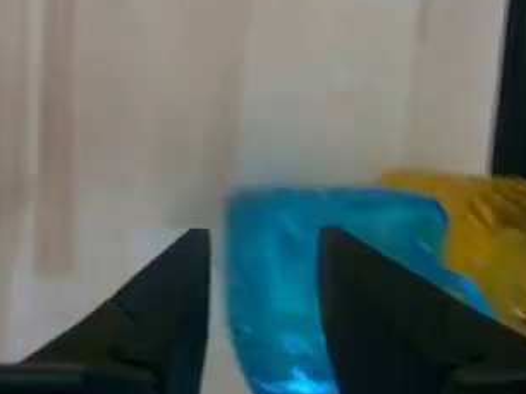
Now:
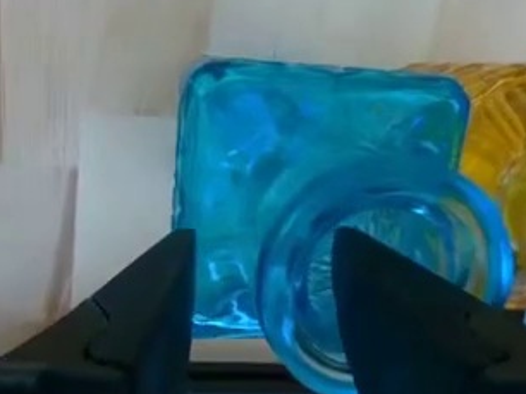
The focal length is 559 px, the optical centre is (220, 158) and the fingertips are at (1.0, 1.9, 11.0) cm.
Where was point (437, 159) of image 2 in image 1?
[431, 257]
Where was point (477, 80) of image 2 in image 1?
[444, 192]
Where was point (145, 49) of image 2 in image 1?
[184, 178]
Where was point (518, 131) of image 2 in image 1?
[480, 231]
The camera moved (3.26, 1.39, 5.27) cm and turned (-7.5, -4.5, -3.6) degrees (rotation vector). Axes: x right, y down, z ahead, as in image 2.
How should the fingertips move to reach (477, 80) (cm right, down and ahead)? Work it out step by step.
Same point in image 1: (444, 192)
Lens distortion: small
Without the rotation = (444, 192) rotated by (7.5, 4.5, 3.6) degrees = (496, 135)
Shift in y = 135 - 80 = 55 px
Pixels from centre = 135 - 158 = -23 px
Depth = (focal length * move down - pixels from centre * move ahead) / shift = (559 * 1.39 - (-23) * 5.27) / 55 = (777.01 - (-121.21)) / 55 = 898.22 / 55 = 16.3 cm
Right of the camera = (x - centre x) * depth / focal length = (477 - 220) * 16.3 / 559 = 7.5 cm
Down from the camera = (y - centre y) * depth / focal length = (80 - 158) * 16.3 / 559 = -2.3 cm
Offset = (right, down, depth) - fingertips = (7.5, -2.3, 16.3) - (1.0, 1.9, 11.0) = (6.5, -4.2, 5.3) cm
Would the fingertips close on that exact spot? no
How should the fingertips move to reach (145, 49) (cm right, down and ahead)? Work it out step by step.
Same point in image 1: (184, 178)
Lens distortion: small
Without the rotation = (184, 178) rotated by (7.5, 4.5, 3.6) degrees = (229, 104)
Shift in x = 229 - 145 = 84 px
Pixels from centre = 229 - 220 = 9 px
Depth = (focal length * move right - pixels from centre * move ahead) / shift = (559 * 3.26 - 9 * 5.27) / 84 = (1822.34 - 47.43) / 84 = 1774.91 / 84 = 21.1 cm
Right of the camera = (x - centre x) * depth / focal length = (145 - 220) * 21.1 / 559 = -2.8 cm
Down from the camera = (y - centre y) * depth / focal length = (49 - 158) * 21.1 / 559 = -4.1 cm
Offset = (right, down, depth) - fingertips = (-2.8, -4.1, 21.1) - (1.0, 1.9, 11.0) = (-3.8, -6.0, 10.1) cm
Would the fingertips close on that exact spot? no
